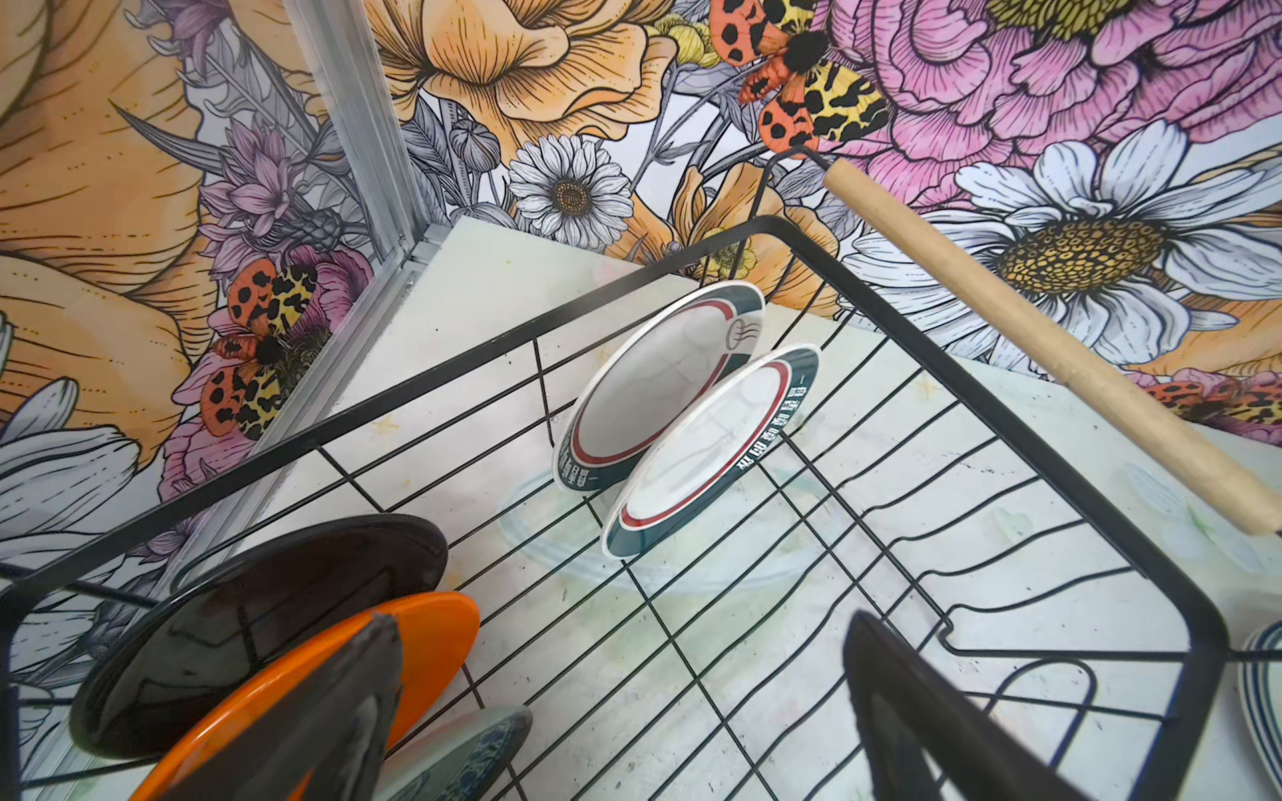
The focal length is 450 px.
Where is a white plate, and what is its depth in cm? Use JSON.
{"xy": [688, 485], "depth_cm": 33.0}
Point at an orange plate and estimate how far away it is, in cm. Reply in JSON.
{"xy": [438, 619], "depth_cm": 22.1}
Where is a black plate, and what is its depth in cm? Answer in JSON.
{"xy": [336, 569], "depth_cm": 22.6}
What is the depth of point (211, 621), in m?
0.195
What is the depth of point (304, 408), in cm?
42.1
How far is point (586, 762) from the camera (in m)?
0.278
